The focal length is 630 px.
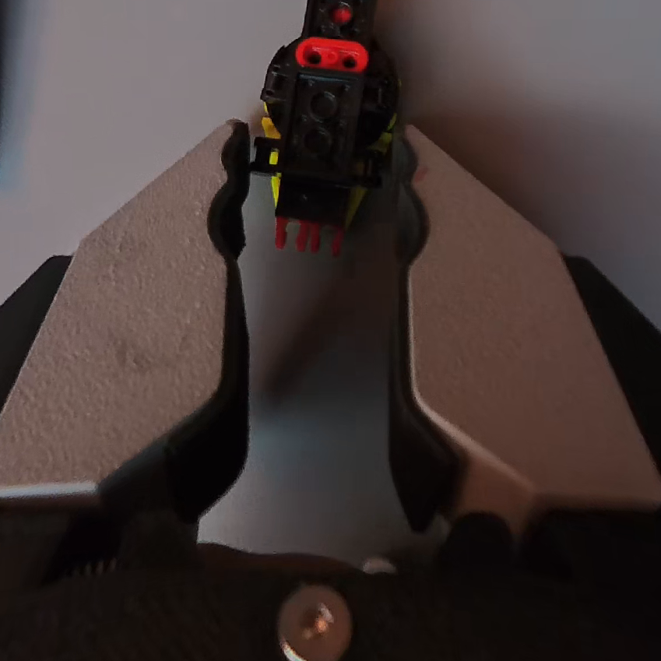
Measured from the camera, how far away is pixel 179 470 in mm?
74

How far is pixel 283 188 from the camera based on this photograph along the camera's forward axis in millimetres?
134

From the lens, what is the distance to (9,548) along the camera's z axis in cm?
6.5

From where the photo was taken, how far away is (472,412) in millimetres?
75

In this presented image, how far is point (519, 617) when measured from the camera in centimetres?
5.7

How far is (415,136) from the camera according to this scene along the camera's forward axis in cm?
11.9
